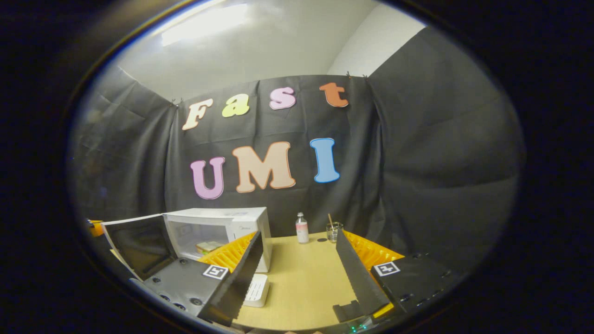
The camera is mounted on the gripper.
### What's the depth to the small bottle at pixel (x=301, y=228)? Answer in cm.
Its depth is about 72.3cm.

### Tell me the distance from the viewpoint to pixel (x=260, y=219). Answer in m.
Roughly 0.478m from the viewpoint.

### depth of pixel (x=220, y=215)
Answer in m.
Somewhere near 0.478m.

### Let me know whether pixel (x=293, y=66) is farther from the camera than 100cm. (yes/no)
Yes

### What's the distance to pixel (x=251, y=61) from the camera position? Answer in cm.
Close to 126.5cm.

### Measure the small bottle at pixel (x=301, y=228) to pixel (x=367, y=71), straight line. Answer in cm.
It's about 152.4cm.

